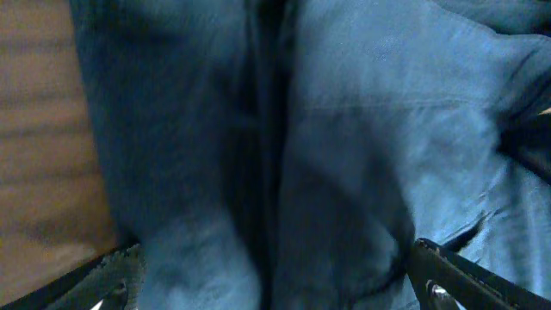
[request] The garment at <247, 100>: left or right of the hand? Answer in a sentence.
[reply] Aligning the TCP with the garment at <247, 100> requires a shift to the left.
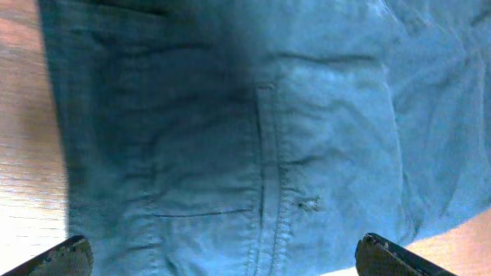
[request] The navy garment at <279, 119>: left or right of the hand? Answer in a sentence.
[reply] Aligning the TCP with the navy garment at <279, 119> requires a shift to the right.
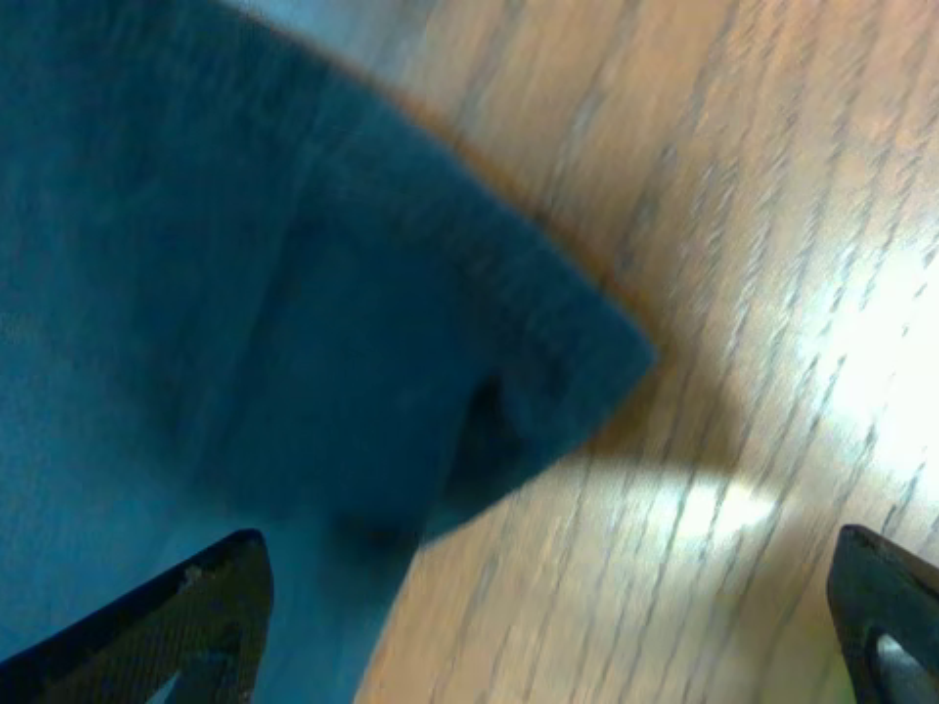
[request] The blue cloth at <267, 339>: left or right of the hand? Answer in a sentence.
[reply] Aligning the TCP with the blue cloth at <267, 339> requires a shift to the left.
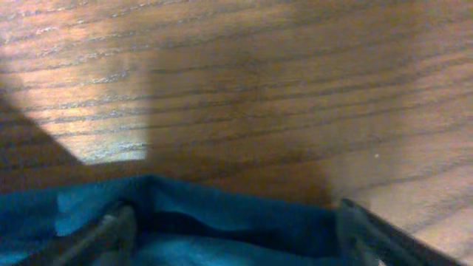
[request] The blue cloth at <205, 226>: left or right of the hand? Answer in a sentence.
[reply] Aligning the TCP with the blue cloth at <205, 226> requires a shift to the left.
